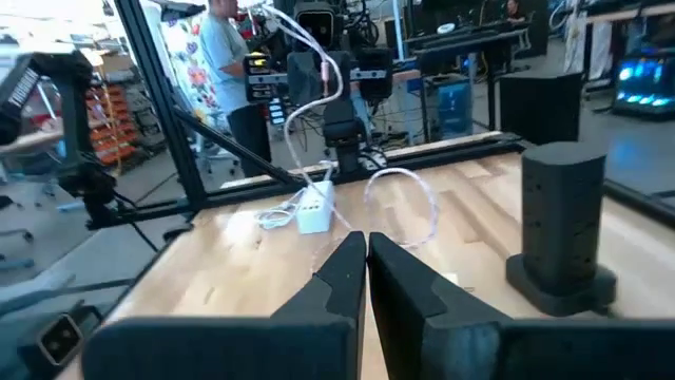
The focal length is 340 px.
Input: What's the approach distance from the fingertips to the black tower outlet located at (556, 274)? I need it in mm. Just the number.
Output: 167
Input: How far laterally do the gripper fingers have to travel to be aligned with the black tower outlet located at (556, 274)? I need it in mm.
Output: right: 191
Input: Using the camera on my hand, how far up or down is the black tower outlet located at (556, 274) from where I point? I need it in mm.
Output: down: 128
